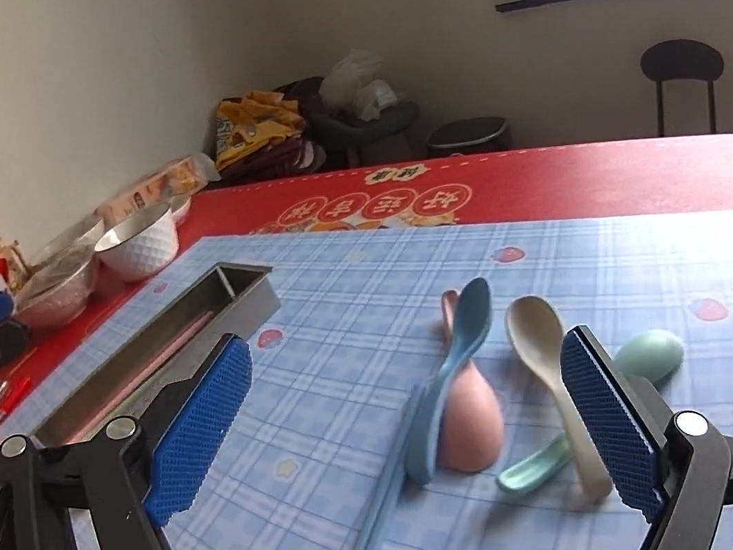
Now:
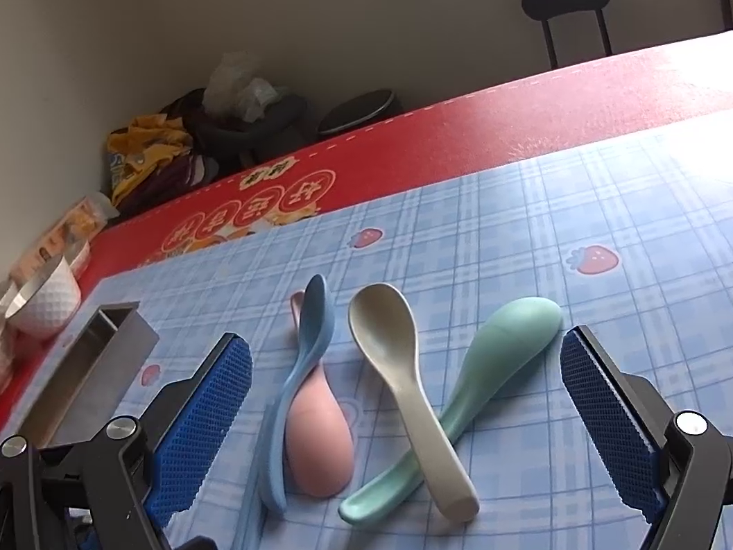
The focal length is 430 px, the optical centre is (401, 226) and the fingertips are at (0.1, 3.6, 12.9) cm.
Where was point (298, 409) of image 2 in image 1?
[456, 391]
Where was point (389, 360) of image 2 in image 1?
[543, 362]
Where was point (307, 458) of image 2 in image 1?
[461, 435]
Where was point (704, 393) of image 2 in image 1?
out of view
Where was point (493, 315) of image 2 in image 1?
[629, 339]
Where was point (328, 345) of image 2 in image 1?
[484, 342]
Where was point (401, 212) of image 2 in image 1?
[543, 238]
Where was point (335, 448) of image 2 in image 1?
[487, 429]
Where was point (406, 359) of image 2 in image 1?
[556, 364]
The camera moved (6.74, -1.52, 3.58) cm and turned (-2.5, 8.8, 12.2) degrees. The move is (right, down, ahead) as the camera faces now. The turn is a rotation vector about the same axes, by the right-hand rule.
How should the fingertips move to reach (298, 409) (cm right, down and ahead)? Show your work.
In image 1: (456, 391)
Lens distortion: too large to triangulate
Depth by eye ≈ 19.8 cm
Right of the camera ≈ -5.2 cm
Down from the camera ≈ 9.2 cm
Offset = (right, down, depth) - fingertips = (-5.2, 9.2, 19.8) - (0.1, 3.6, 12.9) = (-5.3, 5.6, 6.9) cm
Would the fingertips close on that exact spot? no
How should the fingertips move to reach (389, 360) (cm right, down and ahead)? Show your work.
In image 1: (543, 362)
Lens distortion: too large to triangulate
Depth by eye ≈ 21.6 cm
Right of the camera ≈ -0.6 cm
Down from the camera ≈ 7.0 cm
Offset = (right, down, depth) - fingertips = (-0.6, 7.0, 21.6) - (0.1, 3.6, 12.9) = (-0.7, 3.4, 8.7) cm
Would the fingertips close on that exact spot? no
